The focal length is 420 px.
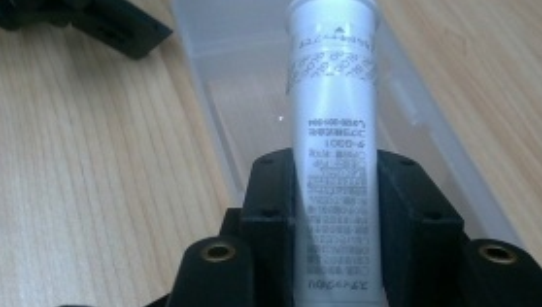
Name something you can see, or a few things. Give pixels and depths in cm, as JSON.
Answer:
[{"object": "white tube", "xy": [333, 140], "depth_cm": 9.6}, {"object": "open box", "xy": [239, 61], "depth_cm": 21.2}]

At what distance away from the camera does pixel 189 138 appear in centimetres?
20.2

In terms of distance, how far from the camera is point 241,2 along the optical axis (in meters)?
0.22

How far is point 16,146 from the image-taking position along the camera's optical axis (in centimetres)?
18.9

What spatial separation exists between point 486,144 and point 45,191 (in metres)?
0.21

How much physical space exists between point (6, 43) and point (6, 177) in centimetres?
7.7

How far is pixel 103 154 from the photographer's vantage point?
0.632 ft

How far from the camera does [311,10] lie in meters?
0.11

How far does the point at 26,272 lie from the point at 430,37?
0.24 m

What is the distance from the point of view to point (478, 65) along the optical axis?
25.1cm

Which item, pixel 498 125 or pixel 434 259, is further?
pixel 498 125

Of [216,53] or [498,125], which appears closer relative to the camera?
[216,53]

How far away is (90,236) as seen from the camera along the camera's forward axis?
0.17 m

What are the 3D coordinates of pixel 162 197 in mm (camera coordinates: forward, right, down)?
(185, -47, 19)

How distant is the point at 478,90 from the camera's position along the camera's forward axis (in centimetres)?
24.1

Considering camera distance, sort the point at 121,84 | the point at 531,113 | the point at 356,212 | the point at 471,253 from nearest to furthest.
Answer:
the point at 471,253, the point at 356,212, the point at 121,84, the point at 531,113

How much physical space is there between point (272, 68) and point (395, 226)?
15.6 cm

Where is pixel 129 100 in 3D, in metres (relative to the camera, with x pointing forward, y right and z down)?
(0.209, -0.068, -0.026)
